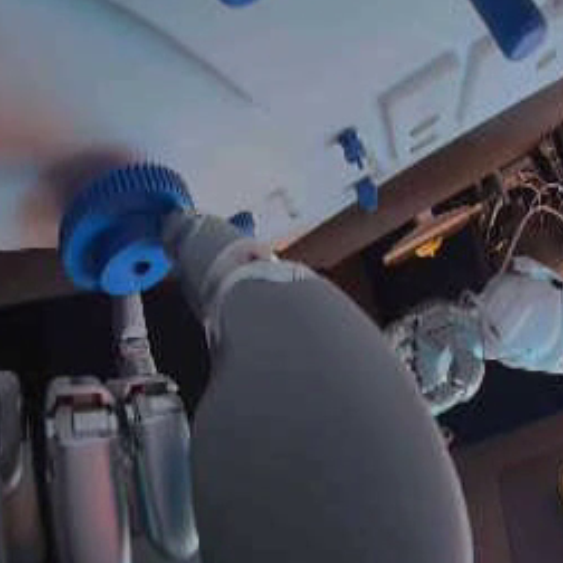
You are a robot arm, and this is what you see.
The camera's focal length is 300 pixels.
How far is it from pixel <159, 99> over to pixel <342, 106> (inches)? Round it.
4 inches
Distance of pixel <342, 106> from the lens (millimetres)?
162 millimetres
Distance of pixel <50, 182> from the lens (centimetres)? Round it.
9 centimetres
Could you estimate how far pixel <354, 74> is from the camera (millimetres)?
139 millimetres
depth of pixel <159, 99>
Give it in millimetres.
97 millimetres
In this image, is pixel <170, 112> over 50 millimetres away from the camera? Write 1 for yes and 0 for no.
1
